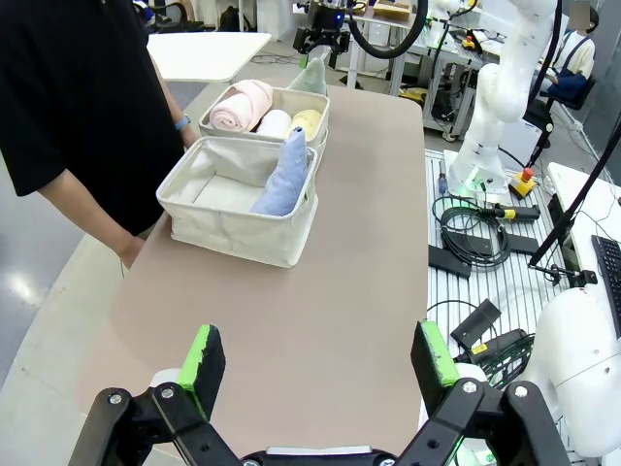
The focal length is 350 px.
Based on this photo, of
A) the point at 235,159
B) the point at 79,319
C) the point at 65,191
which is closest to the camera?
the point at 65,191

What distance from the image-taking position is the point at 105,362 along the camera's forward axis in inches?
20.82

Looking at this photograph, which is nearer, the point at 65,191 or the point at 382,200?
the point at 65,191

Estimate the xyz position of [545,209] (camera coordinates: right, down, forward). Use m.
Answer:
(0.830, -0.096, 1.038)

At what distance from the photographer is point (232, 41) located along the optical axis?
1.50 m

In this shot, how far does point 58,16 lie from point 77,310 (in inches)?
59.94

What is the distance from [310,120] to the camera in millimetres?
866

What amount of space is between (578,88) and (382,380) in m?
2.91

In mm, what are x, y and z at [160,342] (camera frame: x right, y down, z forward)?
(-265, 188, 568)

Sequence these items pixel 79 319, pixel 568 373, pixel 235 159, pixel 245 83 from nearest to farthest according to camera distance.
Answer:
pixel 568 373, pixel 235 159, pixel 245 83, pixel 79 319

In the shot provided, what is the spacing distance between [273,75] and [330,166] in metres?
2.76

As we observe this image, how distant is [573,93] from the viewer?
6.867ft

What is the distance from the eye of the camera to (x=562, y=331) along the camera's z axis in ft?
1.24

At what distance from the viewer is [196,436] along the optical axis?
0.09 m

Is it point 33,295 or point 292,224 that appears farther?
point 33,295

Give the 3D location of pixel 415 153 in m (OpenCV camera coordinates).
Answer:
(0.303, -0.236, 0.953)

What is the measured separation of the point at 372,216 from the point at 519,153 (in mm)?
2078

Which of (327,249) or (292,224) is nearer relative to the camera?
(292,224)

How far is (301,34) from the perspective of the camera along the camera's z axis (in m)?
0.72

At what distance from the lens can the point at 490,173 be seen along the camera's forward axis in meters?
1.02

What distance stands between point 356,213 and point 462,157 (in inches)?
20.11

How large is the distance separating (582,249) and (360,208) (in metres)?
0.74

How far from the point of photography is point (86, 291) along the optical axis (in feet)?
5.18
